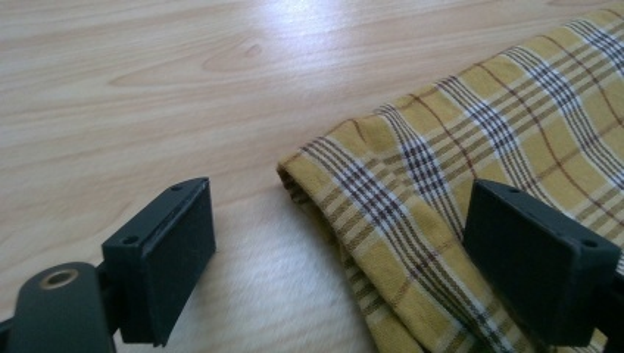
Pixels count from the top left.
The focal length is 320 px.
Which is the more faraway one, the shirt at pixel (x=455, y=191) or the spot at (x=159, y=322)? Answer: The shirt at pixel (x=455, y=191).
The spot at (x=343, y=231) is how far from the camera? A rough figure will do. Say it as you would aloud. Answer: Eighty-two millimetres.
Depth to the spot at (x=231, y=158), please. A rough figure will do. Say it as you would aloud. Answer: One hundred eighteen millimetres.
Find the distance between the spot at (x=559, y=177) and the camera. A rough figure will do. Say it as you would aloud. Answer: One hundred one millimetres.
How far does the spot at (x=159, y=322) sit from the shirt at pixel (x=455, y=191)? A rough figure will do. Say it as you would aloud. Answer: Eighty-three millimetres.
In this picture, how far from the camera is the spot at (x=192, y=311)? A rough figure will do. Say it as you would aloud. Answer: Ninety-two millimetres.
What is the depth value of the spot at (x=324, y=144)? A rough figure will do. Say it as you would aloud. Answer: Ninety-two millimetres.
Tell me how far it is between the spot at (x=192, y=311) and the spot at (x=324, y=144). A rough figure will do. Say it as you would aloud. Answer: Sixty-two millimetres.
